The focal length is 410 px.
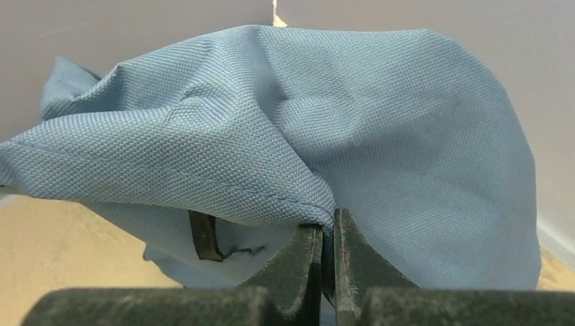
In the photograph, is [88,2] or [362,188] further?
[88,2]

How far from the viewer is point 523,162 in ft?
0.547

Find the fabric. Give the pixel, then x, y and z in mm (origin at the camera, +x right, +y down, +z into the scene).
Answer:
(350,131), at (22, -11, 138)

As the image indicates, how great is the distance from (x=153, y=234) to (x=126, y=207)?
0.019 meters

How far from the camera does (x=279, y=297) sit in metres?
0.072

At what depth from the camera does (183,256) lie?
168mm

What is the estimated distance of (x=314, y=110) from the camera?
0.141 meters

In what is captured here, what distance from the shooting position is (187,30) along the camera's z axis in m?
0.673

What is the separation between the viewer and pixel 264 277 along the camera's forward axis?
0.084 m

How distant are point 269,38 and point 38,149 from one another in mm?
80

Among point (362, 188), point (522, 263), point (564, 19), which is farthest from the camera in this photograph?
point (564, 19)

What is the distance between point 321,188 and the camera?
122mm

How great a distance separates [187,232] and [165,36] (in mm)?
569

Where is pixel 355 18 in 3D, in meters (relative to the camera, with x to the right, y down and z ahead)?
(0.104, -0.220, 0.619)

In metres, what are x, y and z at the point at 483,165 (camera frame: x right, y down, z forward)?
(0.078, 0.001, 0.154)

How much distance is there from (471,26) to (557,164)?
0.657 ft

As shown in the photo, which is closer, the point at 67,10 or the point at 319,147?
the point at 319,147

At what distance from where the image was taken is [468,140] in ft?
0.493
